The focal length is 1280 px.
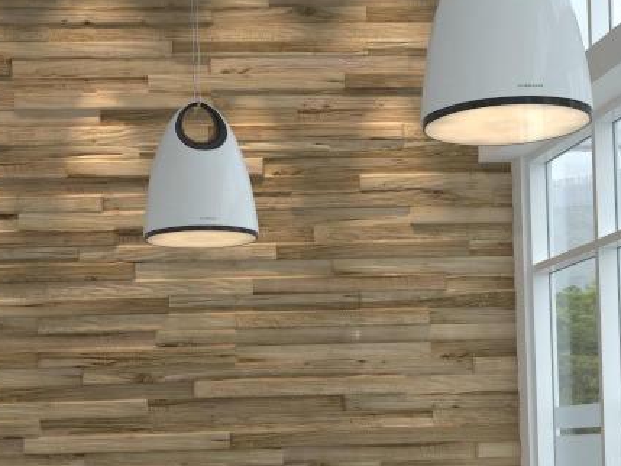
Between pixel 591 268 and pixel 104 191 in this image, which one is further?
pixel 104 191

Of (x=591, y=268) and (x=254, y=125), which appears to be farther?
(x=254, y=125)

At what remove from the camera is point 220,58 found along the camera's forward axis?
1314cm

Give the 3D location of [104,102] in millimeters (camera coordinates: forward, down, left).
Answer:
(12955, -1261, 2017)

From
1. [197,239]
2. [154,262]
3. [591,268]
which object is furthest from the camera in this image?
[154,262]

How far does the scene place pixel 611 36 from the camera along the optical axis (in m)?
10.2

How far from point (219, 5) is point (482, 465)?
5.27 meters

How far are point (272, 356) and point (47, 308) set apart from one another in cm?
226

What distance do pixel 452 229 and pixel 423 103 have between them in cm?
640

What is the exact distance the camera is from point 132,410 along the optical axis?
12.5 metres

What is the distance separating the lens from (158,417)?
493 inches

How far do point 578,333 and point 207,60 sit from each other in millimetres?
4537

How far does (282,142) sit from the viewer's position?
13.0 metres

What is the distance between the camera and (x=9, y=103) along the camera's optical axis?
1291cm

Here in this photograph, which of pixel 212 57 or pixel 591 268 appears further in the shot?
pixel 212 57

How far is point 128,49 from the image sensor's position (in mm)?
13095

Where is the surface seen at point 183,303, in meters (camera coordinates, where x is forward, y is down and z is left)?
(12.73, 0.69, 1.26)

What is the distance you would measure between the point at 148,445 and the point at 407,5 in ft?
16.8

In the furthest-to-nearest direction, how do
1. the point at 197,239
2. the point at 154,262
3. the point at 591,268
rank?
the point at 154,262
the point at 591,268
the point at 197,239

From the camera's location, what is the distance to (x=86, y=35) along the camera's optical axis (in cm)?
1310

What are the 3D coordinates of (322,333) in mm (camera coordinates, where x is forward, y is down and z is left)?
(12758, 994, -115)

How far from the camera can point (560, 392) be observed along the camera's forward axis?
1236cm

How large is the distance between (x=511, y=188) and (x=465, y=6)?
6.72 meters
